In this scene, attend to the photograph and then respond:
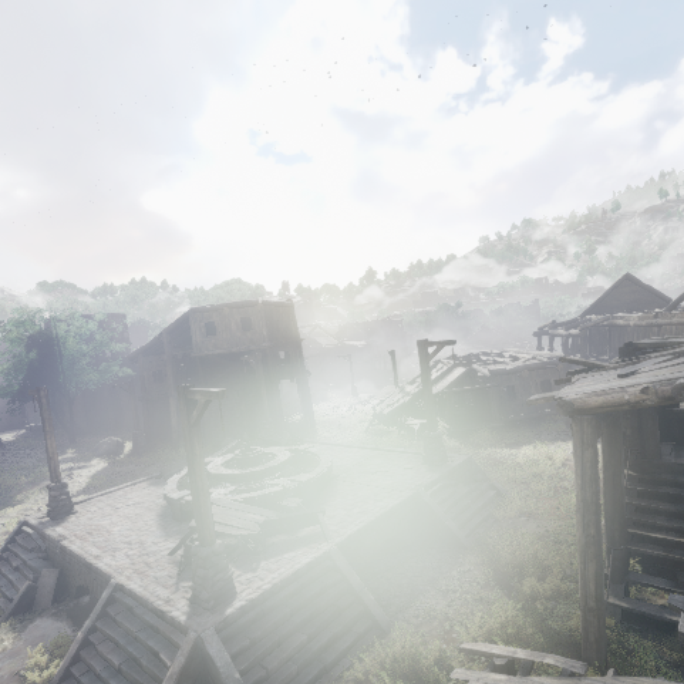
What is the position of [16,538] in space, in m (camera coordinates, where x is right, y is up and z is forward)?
(-11.55, -7.02, 15.79)

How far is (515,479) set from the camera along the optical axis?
781 inches

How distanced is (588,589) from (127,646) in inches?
375

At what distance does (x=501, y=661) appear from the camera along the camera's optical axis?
7416mm

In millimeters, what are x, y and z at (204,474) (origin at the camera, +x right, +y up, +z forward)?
(-3049, -2956, 9917)

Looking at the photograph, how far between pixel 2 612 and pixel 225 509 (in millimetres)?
7352

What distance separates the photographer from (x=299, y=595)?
10.4 m

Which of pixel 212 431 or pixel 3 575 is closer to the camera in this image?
pixel 3 575

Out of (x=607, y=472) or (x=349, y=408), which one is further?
(x=349, y=408)

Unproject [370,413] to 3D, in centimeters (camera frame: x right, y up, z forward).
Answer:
(228, -592, 3681)

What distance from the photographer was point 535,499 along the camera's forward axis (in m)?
16.7

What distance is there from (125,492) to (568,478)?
18.0m

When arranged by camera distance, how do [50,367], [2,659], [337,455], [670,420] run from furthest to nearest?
1. [50,367]
2. [337,455]
3. [670,420]
4. [2,659]

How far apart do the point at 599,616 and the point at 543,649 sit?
5.26 feet

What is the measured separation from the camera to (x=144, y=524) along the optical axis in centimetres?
1480

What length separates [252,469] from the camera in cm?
1565

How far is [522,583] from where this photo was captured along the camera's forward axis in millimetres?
11755

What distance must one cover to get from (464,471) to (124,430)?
113 ft

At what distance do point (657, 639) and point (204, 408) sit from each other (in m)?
10.5

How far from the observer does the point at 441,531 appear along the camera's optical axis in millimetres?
14233

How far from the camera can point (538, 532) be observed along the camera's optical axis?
14.2m

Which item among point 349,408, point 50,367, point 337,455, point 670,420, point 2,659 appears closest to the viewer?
point 2,659

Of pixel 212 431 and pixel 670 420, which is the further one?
pixel 212 431
